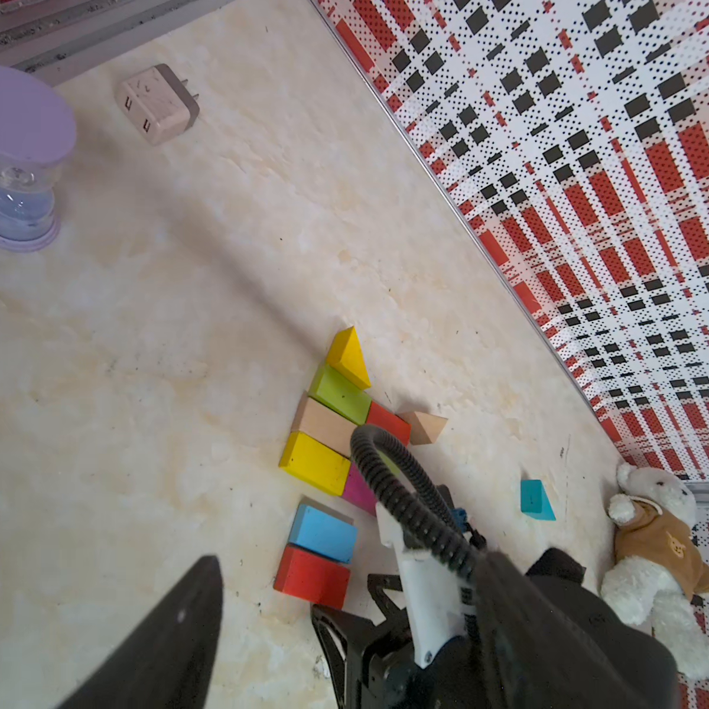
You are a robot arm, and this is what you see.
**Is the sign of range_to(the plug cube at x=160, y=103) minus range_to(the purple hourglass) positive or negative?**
positive

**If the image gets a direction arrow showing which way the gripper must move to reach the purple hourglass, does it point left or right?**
left

